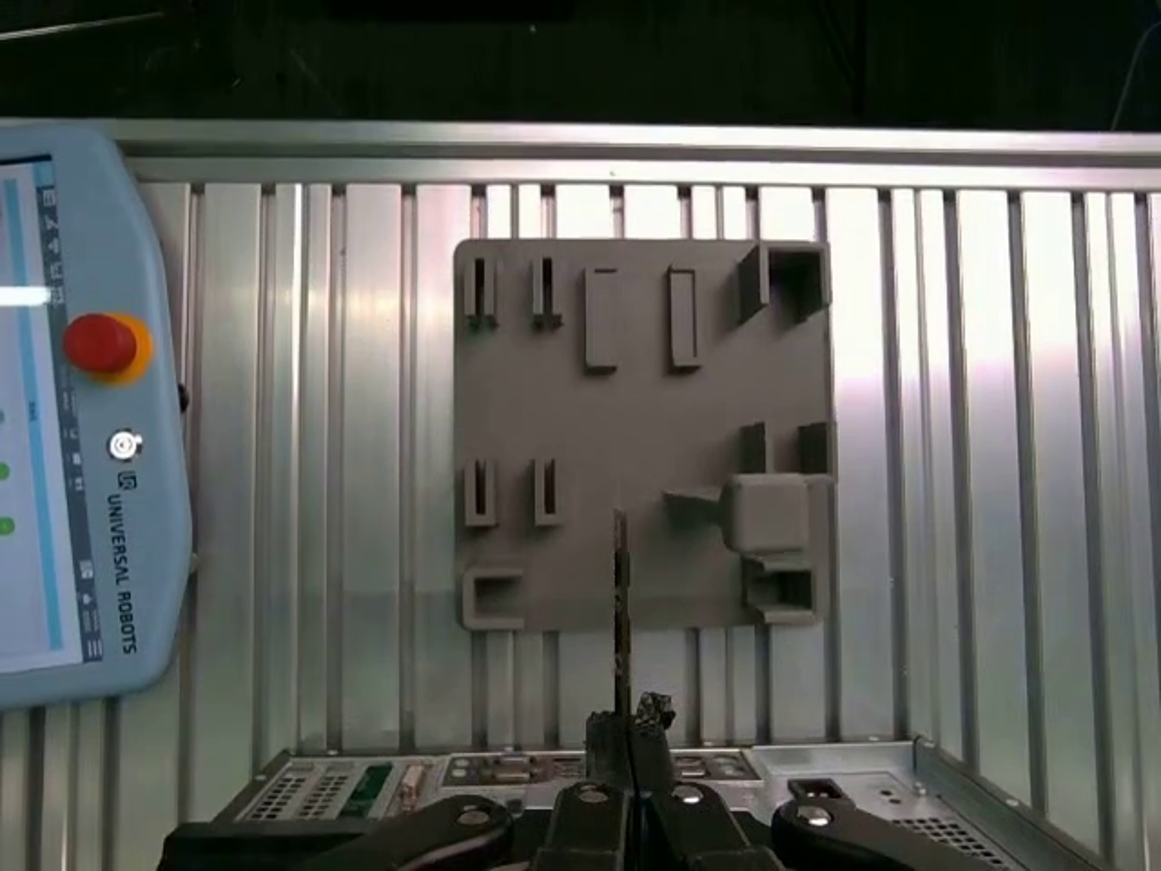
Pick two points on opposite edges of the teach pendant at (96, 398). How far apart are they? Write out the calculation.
True span ≈ 29.0 cm
Edge pixels: (96, 127), (96, 697)
Span in pixels = 697 − 127 = 570 px
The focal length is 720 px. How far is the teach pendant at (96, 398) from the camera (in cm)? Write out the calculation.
Distance = focal length × true span ÷ span in pixels = 720 × 29.0 ÷ 570 = 36.6 cm
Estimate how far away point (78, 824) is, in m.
0.378
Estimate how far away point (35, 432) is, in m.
0.358
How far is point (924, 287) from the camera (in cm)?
41.7
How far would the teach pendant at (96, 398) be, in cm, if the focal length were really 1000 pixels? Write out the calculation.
Distance = focal length × true span ÷ span in pixels = 1000 × 29.0 ÷ 570 = 50.9 cm
